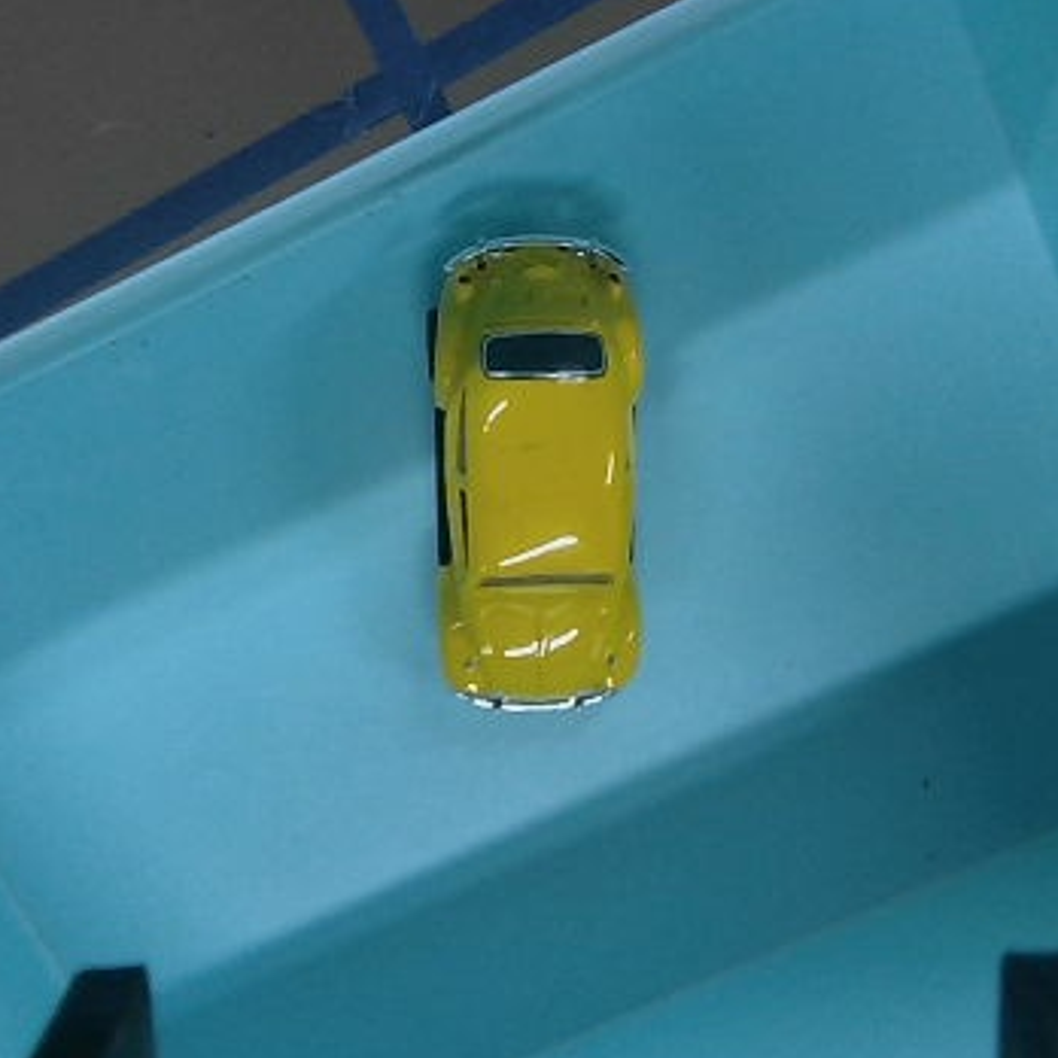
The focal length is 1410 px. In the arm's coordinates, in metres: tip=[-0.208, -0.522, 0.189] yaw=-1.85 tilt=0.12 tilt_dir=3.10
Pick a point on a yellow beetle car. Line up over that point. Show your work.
Yellow beetle car: pixel (533, 323)
Spot straight below the gripper: (498, 601)
Offset right in the image ≈ 0.008 m
Offset up in the image ≈ 0.062 m
Image right, in the arm's axes = (cos(yaw), sin(yaw)) = (cos(-1.85), sin(-1.85)) = (-0.276, -0.961)
Image up, in the arm's axes = (-sin(yaw), cos(yaw)) = (0.961, -0.276)
Move = offset right × image right + offset up × image up = 0.008 × (-0.276, -0.961) + 0.062 × (0.961, -0.276) = (0.057, -0.025) m
Target = tip + move = (-0.208, -0.522) + (0.057, -0.025) = (-0.151, -0.547) m
Distance to move = √(0.057² + (-0.025)²) = 0.062 m
Lined up to begin with (within 0.02 m)? 0.062 ≥ 0.02, so no
